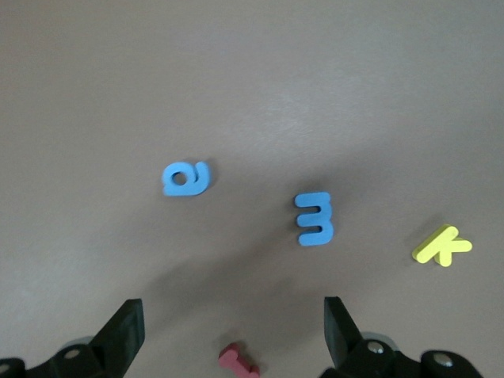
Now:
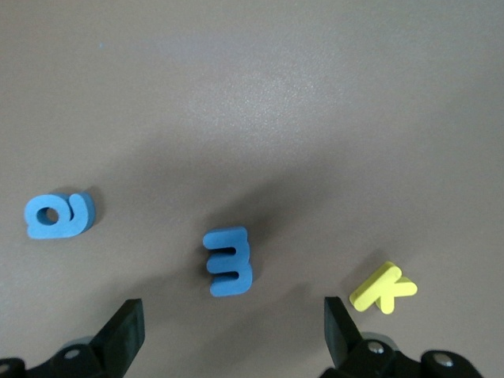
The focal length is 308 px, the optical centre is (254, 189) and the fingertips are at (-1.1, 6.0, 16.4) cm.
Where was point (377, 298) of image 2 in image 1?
[437, 252]
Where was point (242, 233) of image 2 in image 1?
[325, 196]
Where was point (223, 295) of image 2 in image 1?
[310, 244]
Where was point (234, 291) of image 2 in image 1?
[318, 241]
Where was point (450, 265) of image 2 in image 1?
[502, 229]
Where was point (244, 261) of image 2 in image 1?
[327, 218]
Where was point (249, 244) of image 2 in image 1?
[331, 205]
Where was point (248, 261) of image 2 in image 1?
[330, 218]
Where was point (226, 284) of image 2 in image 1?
[312, 235]
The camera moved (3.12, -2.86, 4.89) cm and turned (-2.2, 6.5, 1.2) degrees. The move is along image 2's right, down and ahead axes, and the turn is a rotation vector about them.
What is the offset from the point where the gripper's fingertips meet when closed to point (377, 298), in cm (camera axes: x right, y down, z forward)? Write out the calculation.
In image 1: (437, 252)
Lens distortion: small
Corrected for the turn = (437, 252) rotated by (2.2, -6.5, -1.2) degrees = (393, 233)
Shift in y = 233 - 298 = -65 px
Pixels from centre = 233 - 189 = 44 px
Depth = (focal length × move down - pixels from centre × move ahead) / shift = (308 × (-2.86) - 44 × 4.89) / (-65) = (-880.88 - 215.16) / (-65) = -1096.04 / (-65) = 16.9 cm
Right of the camera = (x - centre x) × depth / focal length = (377 - 254) × 16.9 / 308 = 6.7 cm
Down from the camera = (y - centre y) × depth / focal length = (298 - 189) × 16.9 / 308 = 6.0 cm
From the fingertips = (right, down, depth) - fingertips = (6.7, 6.0, 16.9) - (-1.1, 6.0, 16.4) = (7.8, 0.0, 0.5) cm
If I closed now, would that point be between the fingertips? no
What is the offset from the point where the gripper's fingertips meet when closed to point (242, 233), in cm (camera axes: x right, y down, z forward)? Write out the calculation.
In image 1: (325, 196)
Lens distortion: small
Corrected for the turn = (325, 196) rotated by (2.2, -6.5, -1.2) degrees = (289, 183)
Shift in y = 183 - 233 = -50 px
Pixels from centre = 183 - 189 = -6 px
Depth = (focal length × move down - pixels from centre × move ahead) / shift = (308 × (-2.86) - (-6) × 4.89) / (-50) = (-880.88 - (-29.34)) / (-50) = -851.54 / (-50) = 17.0 cm
Right of the camera = (x - centre x) × depth / focal length = (242 - 254) × 17.0 / 308 = -0.7 cm
Down from the camera = (y - centre y) × depth / focal length = (233 - 189) × 17.0 / 308 = 2.4 cm
From the fingertips = (right, down, depth) - fingertips = (-0.7, 2.4, 17.0) - (-1.1, 6.0, 16.4) = (0.4, -3.6, 0.6) cm
If I closed now, would that point be between the fingertips? no
